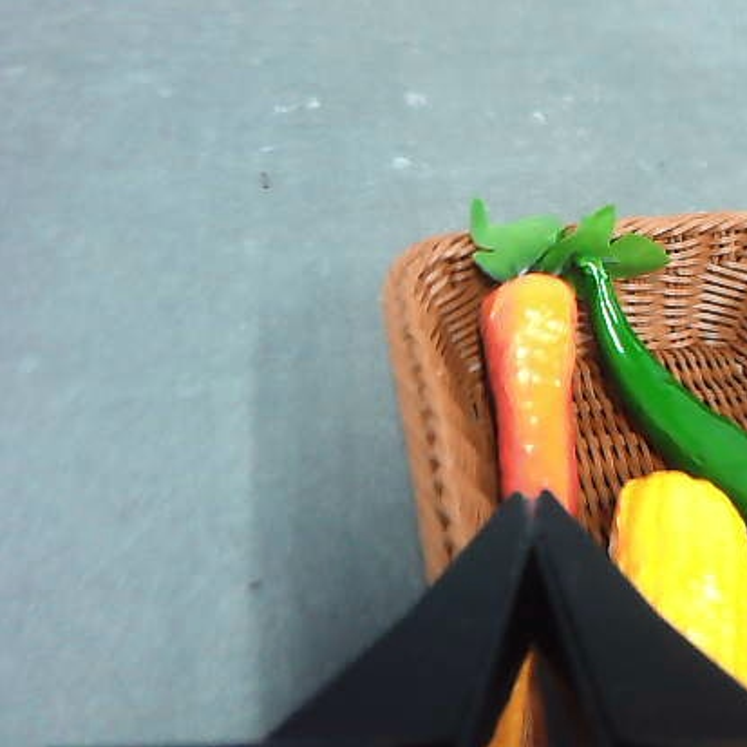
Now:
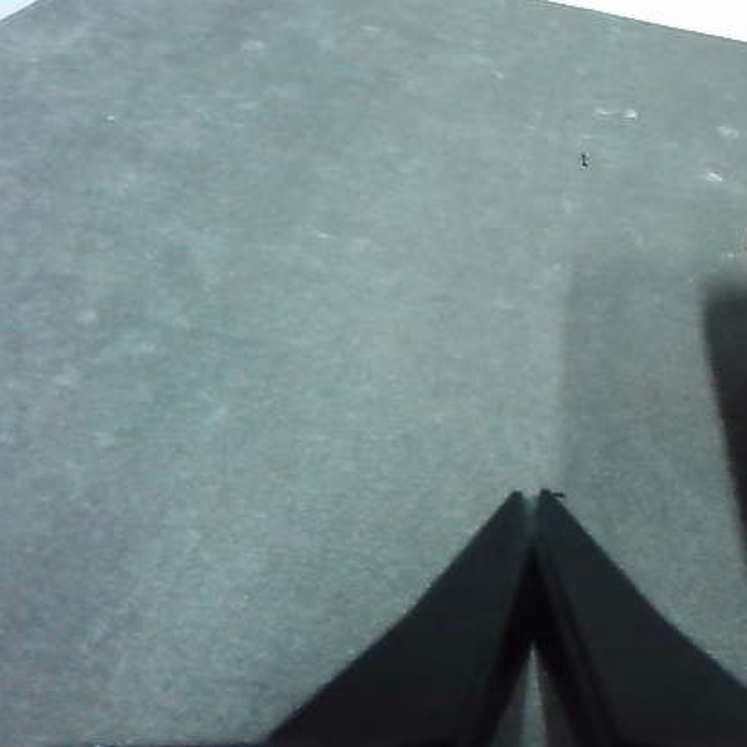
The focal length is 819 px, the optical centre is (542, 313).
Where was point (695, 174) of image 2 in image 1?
[382, 164]
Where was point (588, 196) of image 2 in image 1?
[271, 227]
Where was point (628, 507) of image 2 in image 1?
[321, 575]
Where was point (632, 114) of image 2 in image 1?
[314, 104]
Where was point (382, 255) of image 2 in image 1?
[53, 372]
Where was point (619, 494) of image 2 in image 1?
[313, 565]
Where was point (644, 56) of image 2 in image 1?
[325, 21]
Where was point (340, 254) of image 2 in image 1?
[8, 385]
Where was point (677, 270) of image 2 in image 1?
[365, 290]
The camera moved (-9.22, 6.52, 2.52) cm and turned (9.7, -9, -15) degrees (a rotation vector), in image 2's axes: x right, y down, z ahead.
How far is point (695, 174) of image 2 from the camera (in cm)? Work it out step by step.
Match in image 1: (382, 164)
Lens distortion: small
Without the rotation = (382, 164) rotated by (-9.7, 9, 15) degrees = (538, 286)
Disparity in x = 538 - 695 = -157 px
Pixels from centre = 538 - 542 = -4 px
Depth = (focal length × move right - pixels from centre × move ahead) / disparity = (819 × (-9.22) - (-4) × 2.52) / (-157) = (-7551.18 - (-10.08)) / (-157) = -7541.1 / (-157) = 48.0 cm
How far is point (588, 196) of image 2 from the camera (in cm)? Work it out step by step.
Match in image 1: (271, 227)
Lens distortion: small
Without the rotation = (271, 227) rotated by (-9.7, 9, 15) degrees = (420, 318)
Disparity in x = 420 - 588 = -168 px
Pixels from centre = 420 - 542 = -122 px
Depth = (focal length × move right - pixels from centre × move ahead) / disparity = (819 × (-9.22) - (-122) × 2.52) / (-168) = (-7551.18 - (-307.44)) / (-168) = -7243.74 / (-168) = 43.1 cm
